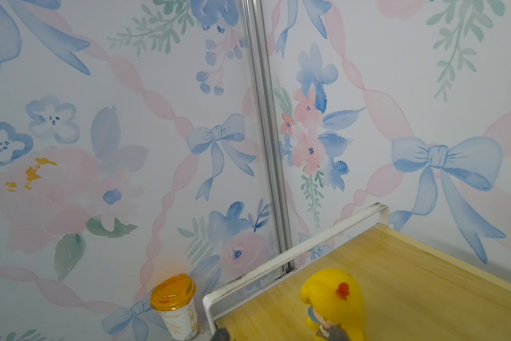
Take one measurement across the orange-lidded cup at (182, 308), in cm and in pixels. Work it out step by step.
Real size ≈ 12.8 cm
Opposite edges: (163, 281), (198, 330)
Apparent size = √((198 - 163)² + (330 - 281)²) = 60 px
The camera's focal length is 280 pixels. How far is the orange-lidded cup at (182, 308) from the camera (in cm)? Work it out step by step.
Distance from the camera = focal length × real size / apparent size = 280 × 12.8 / 60 = 59.7 cm
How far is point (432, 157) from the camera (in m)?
0.38
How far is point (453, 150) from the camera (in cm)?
35.6
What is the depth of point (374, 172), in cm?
47.3
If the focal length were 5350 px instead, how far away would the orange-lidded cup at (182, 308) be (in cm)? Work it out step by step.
Distance from the camera = focal length × real size / apparent size = 5350 × 12.8 / 60 = 1141.3 cm
